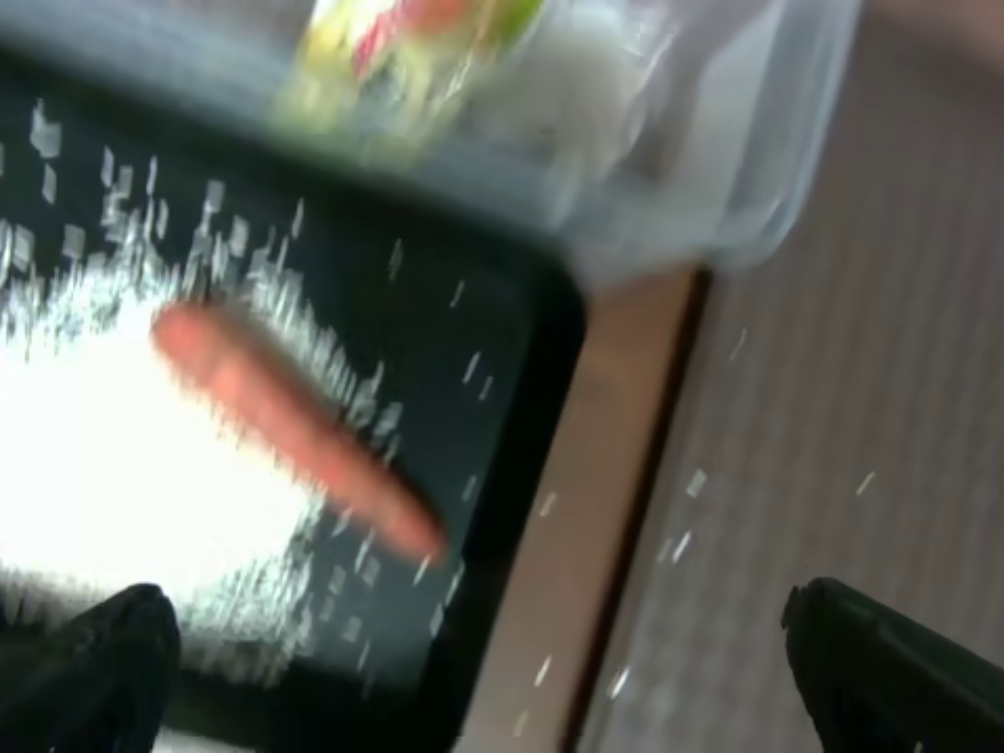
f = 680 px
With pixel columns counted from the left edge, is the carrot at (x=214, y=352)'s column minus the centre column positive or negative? negative
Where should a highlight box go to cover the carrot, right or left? left
